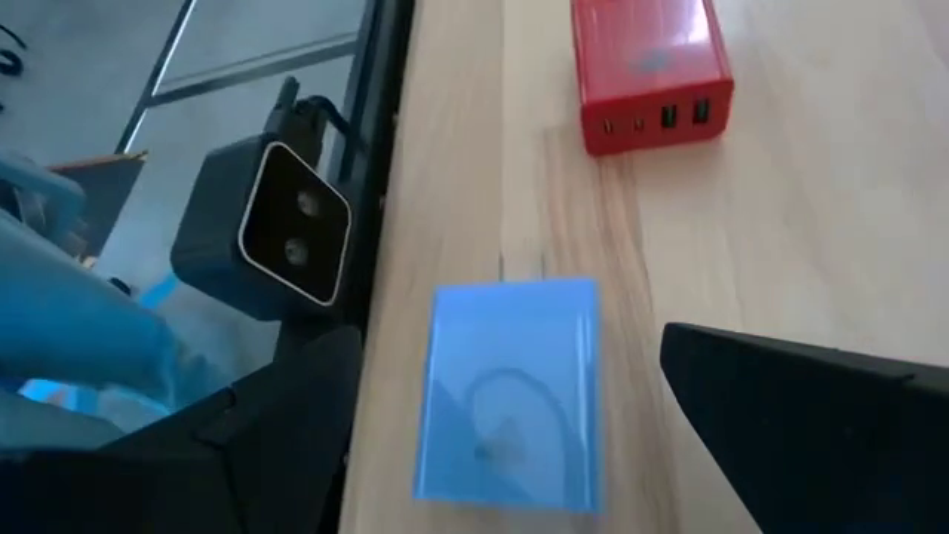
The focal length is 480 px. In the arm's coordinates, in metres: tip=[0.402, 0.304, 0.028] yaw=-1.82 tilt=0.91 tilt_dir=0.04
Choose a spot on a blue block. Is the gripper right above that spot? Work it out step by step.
Blue block: at (516, 389)
Where the gripper would land: (532, 362)
Gap right in the picture: about -0.005 m
Gap up in the picture: about -0.006 m
Picture right, in the arm's axes = (cos(yaw), sin(yaw)) = (cos(-1.82), sin(-1.82)) = (-0.247, -0.969)
Picture up, in the arm's axes = (-sin(yaw), cos(yaw)) = (0.969, -0.247)
Move = gap right * picture right + gap up * picture up = -0.005 * (-0.247, -0.969) + (-0.006) * (0.969, -0.247) = (-0.005, 0.006) m
New position = tip + move = (0.402, 0.304) + (-0.005, 0.006) = (0.397, 0.310) m
Distance to move = sqrt((-0.005)^2 + 0.006^2) = 0.008 m
Lined up (within 0.02 m)? 0.008 < 0.02, so yes
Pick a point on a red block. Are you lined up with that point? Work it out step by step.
Red block: at (650, 67)
Where the gripper would land: (532, 362)
Gap right in the picture: about 0.042 m
Gap up in the picture: about 0.089 m
Picture right, in the arm's axes = (cos(yaw), sin(yaw)) = (cos(-1.82), sin(-1.82)) = (-0.247, -0.969)
Picture up, in the arm's axes = (-sin(yaw), cos(yaw)) = (0.969, -0.247)
Move = gap right * picture right + gap up * picture up = 0.042 * (-0.247, -0.969) + 0.089 * (0.969, -0.247) = (0.076, -0.063) m
New position = tip + move = (0.402, 0.304) + (0.076, -0.063) = (0.478, 0.241) m
Distance to move = sqrt(0.076^2 + (-0.063)^2) = 0.099 m
Lined up (within 0.02 m)? 0.099 >= 0.02, so no
